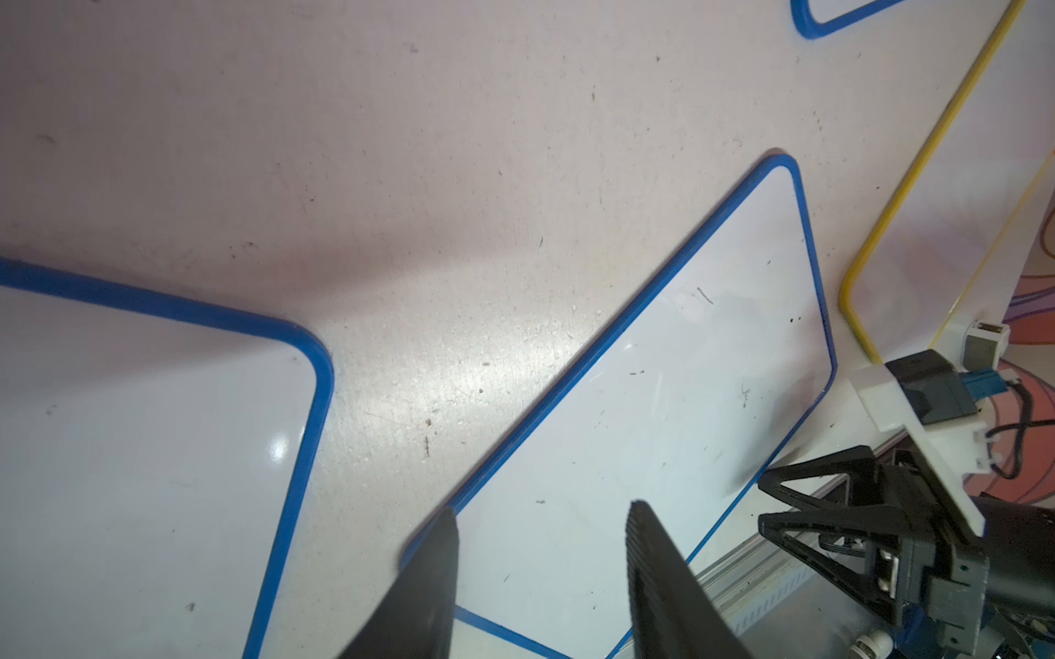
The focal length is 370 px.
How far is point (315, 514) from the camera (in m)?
0.151
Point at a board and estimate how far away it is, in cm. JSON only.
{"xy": [936, 259], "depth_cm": 33.1}
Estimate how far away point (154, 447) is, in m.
0.120
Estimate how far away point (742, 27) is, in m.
0.173
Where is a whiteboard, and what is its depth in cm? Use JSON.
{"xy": [679, 403], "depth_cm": 23.3}
